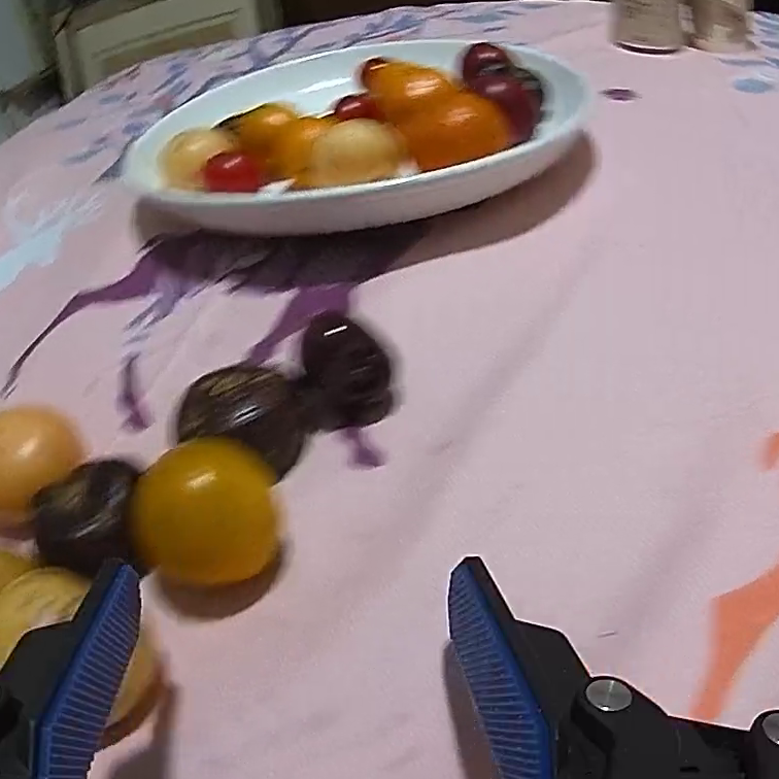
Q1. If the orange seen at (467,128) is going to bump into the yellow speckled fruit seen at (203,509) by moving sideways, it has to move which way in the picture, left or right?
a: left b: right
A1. a

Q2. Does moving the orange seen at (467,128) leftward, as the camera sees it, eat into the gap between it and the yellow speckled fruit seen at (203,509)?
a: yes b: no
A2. a

